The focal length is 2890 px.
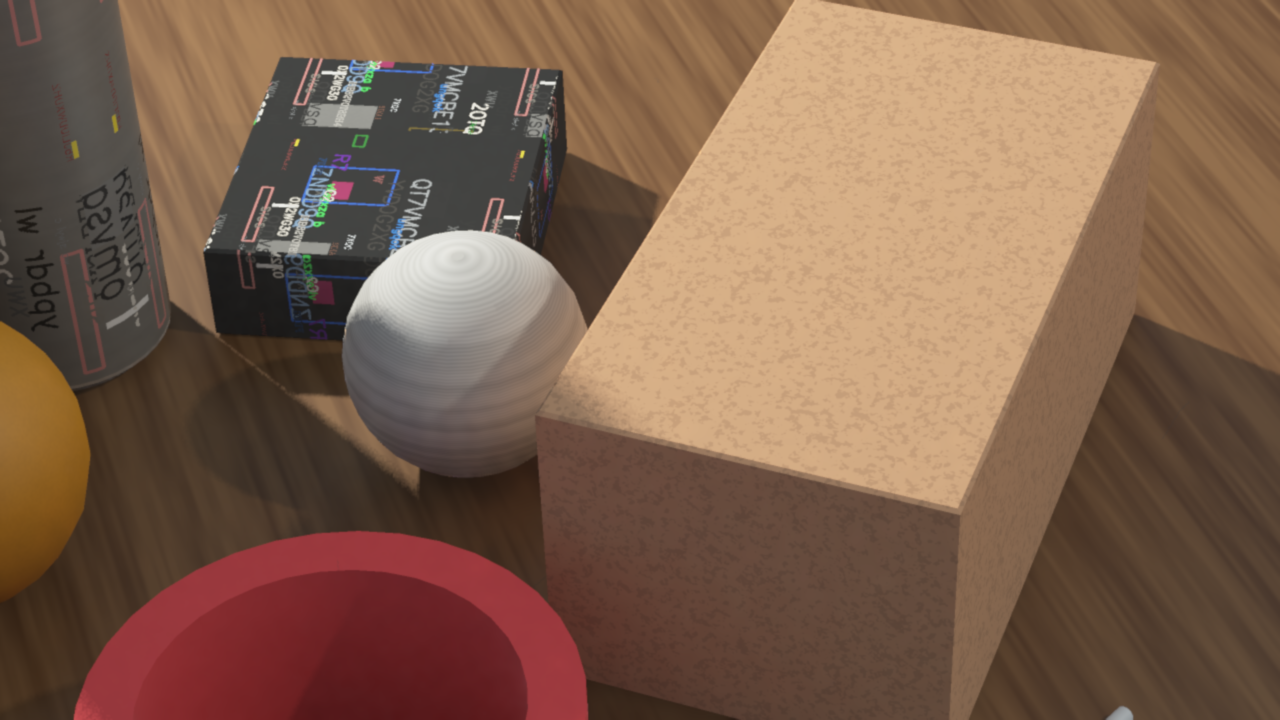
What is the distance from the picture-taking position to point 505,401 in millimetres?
642

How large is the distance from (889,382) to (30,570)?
0.192 meters

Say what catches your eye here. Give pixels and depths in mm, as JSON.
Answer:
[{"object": "ball", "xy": [459, 351], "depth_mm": 638}]

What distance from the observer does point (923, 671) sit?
584mm

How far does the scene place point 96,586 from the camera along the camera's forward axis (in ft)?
2.139

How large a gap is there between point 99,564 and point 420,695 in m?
0.096

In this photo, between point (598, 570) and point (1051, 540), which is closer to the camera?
point (598, 570)

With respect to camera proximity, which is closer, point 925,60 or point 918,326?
point 918,326

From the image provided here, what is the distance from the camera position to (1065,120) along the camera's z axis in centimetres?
65.0

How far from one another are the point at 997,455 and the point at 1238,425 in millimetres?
126

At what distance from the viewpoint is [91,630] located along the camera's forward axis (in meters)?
0.641

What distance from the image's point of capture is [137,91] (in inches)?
31.60

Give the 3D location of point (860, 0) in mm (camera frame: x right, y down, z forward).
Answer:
(63, -103, 826)

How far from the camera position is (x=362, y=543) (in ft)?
1.936

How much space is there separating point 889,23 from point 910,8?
14.3cm

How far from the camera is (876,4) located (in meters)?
0.825

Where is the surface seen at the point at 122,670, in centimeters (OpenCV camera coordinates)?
(-10.1, 6.1, 56.5)

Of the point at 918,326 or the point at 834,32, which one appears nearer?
the point at 918,326
